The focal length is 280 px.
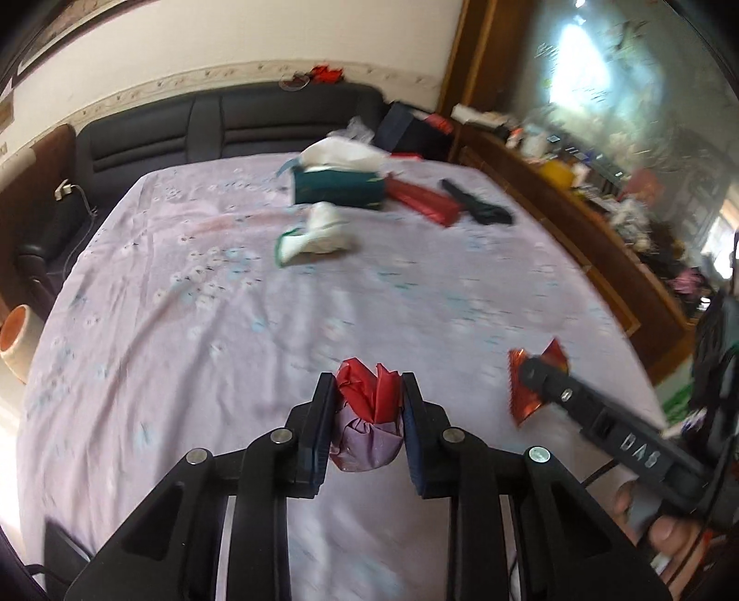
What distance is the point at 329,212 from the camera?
33.4 centimetres

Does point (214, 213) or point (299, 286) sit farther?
point (214, 213)

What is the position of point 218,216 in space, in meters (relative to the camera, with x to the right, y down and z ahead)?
(-0.226, -0.139, 0.371)

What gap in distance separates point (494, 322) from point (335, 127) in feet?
4.214

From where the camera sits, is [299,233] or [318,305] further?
[299,233]

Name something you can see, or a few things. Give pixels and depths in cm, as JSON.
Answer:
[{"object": "lilac flowered tablecloth", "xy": [208, 324], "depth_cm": 25.8}, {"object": "green tissue box", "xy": [340, 185], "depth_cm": 39.6}, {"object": "red flat pack", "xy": [425, 201], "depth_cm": 47.0}, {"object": "dark sofa", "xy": [231, 125], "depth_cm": 103.6}, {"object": "wooden cabinet", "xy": [578, 222], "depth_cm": 56.8}]

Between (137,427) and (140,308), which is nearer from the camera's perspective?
(137,427)

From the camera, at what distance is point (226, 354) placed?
241 mm

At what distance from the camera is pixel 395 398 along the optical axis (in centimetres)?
10.2

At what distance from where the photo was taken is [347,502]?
176mm

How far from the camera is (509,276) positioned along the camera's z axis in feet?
1.298

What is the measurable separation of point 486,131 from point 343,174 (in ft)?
2.691

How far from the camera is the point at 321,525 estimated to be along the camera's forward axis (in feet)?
0.526

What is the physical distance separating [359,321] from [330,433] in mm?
203

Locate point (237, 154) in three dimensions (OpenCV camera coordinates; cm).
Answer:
(-62.8, -74.1, 111.9)

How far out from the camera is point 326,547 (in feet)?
0.490

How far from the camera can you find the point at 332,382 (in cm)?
10.5

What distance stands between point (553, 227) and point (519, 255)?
36.0cm
